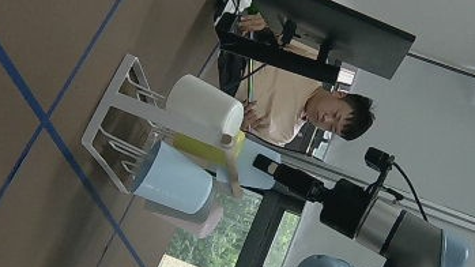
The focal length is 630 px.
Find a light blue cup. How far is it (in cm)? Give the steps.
Position in the image: (169, 179)
Edge pixels: (163, 205), (185, 155)
Size in pixels = sqrt((185 - 163)^2 + (205 - 155)^2) = 55 px
Actual size: about 6.7 cm
Depth = focal length * actual size / size in pixels = 630 * 6.7 / 55 = 76.7 cm
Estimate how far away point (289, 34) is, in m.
1.34
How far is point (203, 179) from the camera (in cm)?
79.2
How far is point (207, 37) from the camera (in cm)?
113.8
